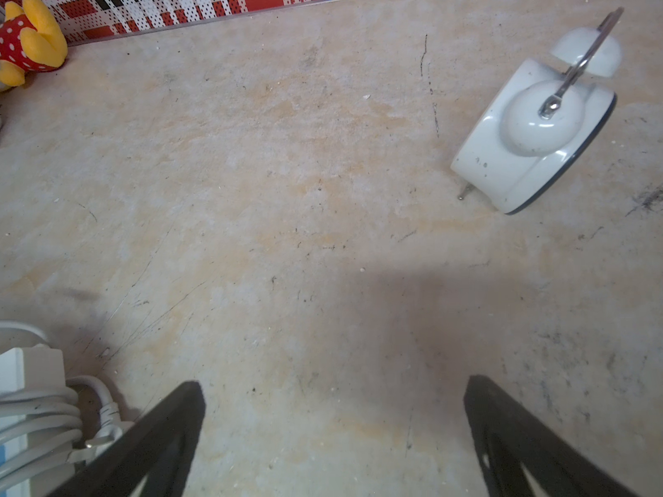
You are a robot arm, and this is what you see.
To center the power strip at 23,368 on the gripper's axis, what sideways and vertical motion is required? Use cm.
left 21 cm, then down 7 cm
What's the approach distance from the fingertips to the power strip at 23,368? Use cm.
7 cm
